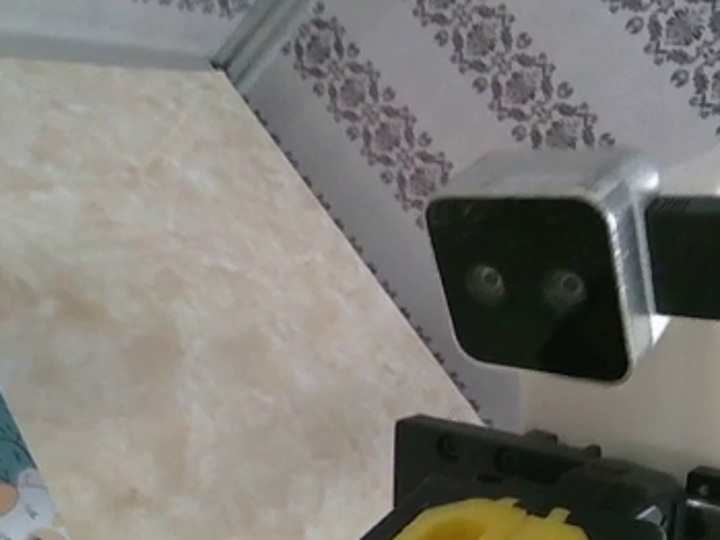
the surface at (456, 287) depth value = 173 mm
front-most of the surface at (48, 200), the surface at (87, 477) = The surface at (87, 477)
true distance the surface at (312, 384) to the surface at (341, 396) = 29 mm
camera proximity the surface at (341, 396) vs the surface at (465, 200) = The surface at (465, 200)
the surface at (318, 452) distance to camera = 574 mm
